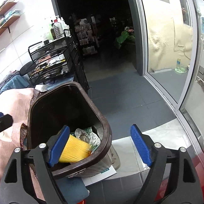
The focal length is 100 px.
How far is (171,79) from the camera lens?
117.4 centimetres

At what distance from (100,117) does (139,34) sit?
4.320ft

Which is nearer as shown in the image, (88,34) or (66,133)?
(66,133)

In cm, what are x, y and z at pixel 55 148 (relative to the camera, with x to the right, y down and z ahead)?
(-4.1, 4.2, 7.2)

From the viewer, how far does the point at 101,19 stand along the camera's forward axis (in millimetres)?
2470

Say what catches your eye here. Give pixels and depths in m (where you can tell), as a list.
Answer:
- pink cloth (11, 100)
- black wire cart (51, 66)
- wrappers (88, 137): 0.452 m
- glass door (168, 46)
- bin (106, 125): 0.184 m
- grey floor (129, 97): 1.146 m

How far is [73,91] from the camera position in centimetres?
34.9

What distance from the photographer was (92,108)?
0.744 ft

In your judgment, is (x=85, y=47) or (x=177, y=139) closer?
(x=177, y=139)

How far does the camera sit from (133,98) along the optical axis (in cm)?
112.6

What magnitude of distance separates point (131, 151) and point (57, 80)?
2.798 feet

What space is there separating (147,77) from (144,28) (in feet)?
2.423

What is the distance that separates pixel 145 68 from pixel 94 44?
216.4 centimetres

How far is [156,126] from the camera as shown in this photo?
800 mm

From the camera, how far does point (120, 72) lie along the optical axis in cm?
164.3

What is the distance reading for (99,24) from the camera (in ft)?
8.464

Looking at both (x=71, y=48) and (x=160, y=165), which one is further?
(x=71, y=48)

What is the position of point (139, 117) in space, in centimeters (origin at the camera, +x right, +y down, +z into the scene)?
(37.7, 15.3, 92.1)
